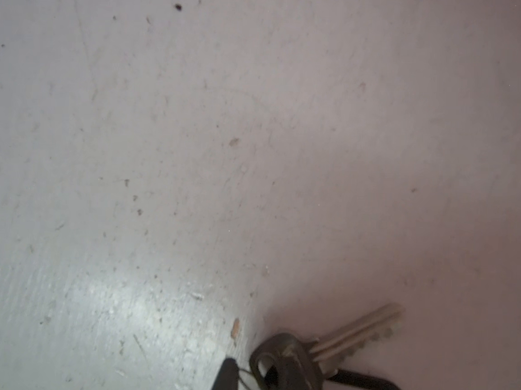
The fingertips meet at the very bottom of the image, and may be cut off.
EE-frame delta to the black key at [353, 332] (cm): 3.4 to the right, then 0.7 up, then 0.9 forward
